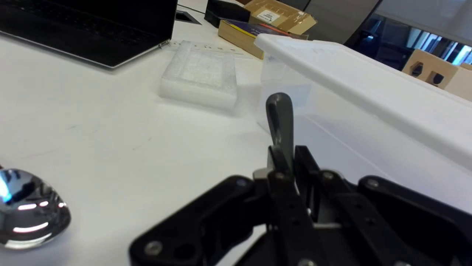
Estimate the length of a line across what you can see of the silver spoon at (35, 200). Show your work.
Actual size ≈ 4.8 cm
Opposite edges: (35, 176), (35, 246)
Size in pixels = 246 − 176 = 70 px
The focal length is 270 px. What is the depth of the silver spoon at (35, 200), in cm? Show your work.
Depth = focal length × actual size / size in pixels = 270 × 4.8 / 70 = 18.5 cm
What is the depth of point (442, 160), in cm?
22.8
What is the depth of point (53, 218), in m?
0.181
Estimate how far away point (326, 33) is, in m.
1.372
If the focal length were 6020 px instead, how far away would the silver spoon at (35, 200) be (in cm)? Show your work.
Depth = focal length × actual size / size in pixels = 6020 × 4.8 / 70 = 412.8 cm
